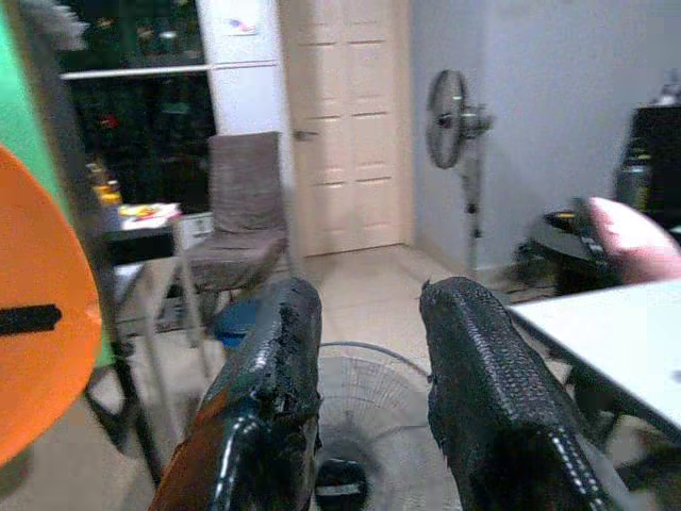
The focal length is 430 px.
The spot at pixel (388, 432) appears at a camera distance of 30.9 in.
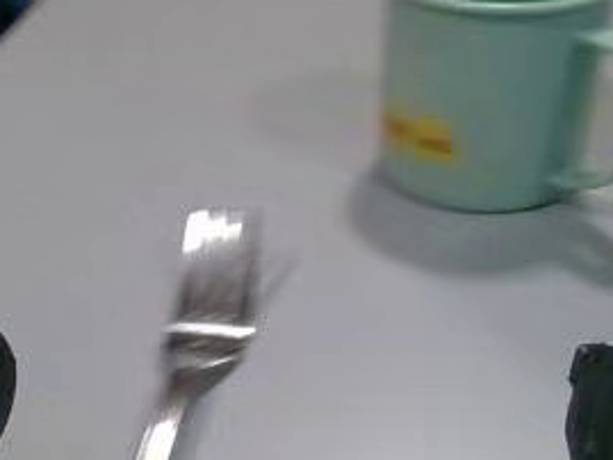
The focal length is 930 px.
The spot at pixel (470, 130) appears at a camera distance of 13.3 in.
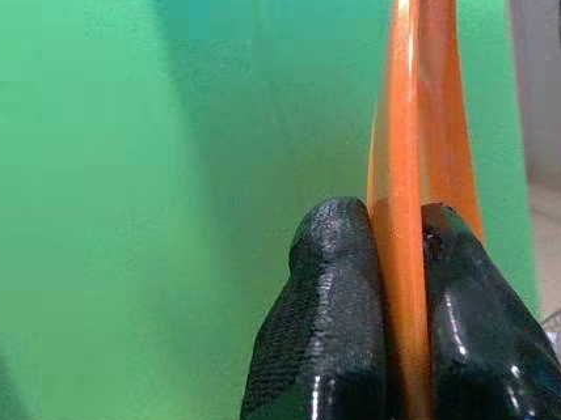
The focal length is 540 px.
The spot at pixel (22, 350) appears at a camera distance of 14.9 in.
